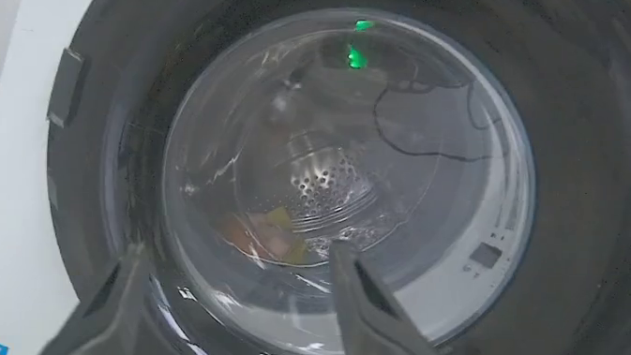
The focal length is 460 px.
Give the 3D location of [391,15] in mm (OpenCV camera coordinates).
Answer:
(62, -134, 410)

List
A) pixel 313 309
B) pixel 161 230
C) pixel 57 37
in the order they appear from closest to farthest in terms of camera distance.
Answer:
pixel 57 37, pixel 161 230, pixel 313 309

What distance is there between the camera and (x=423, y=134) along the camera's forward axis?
464 millimetres

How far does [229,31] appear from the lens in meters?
0.402

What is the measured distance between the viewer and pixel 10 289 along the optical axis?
0.448m

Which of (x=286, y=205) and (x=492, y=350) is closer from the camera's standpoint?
(x=492, y=350)

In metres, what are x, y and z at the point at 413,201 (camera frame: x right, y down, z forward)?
(0.097, 0.026, 0.482)

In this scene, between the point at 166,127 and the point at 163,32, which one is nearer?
the point at 163,32

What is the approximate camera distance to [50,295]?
17.94 inches

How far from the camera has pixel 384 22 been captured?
41.6 cm

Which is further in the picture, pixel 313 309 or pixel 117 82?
pixel 313 309

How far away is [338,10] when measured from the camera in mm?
409

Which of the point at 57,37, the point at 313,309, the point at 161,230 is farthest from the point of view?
the point at 313,309

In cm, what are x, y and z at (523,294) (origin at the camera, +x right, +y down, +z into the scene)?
(18.1, 10.4, 42.1)

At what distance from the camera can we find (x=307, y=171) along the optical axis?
0.480m

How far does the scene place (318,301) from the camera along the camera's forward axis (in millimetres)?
504

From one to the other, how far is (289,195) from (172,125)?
0.141m

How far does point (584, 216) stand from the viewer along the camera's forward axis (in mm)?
392

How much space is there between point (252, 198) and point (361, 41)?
18.5 centimetres

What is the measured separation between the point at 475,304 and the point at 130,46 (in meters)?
0.386

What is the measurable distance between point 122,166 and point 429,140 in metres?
0.292

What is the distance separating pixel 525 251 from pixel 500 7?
0.204m

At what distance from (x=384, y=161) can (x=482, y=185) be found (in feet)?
0.302
